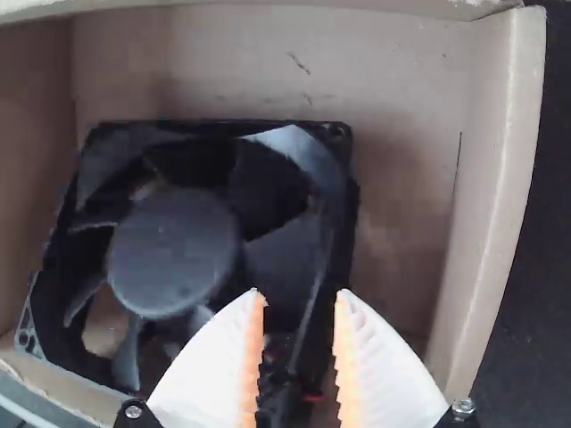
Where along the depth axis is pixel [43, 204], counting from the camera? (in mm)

185mm or so.

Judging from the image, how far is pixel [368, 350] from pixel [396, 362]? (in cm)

I'd say 0.8cm.

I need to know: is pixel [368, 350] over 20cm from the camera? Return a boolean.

false

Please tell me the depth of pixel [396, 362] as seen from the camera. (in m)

Roughly 0.114m from the viewpoint.

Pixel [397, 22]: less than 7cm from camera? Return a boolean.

false

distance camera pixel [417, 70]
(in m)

It's about 0.152m away.

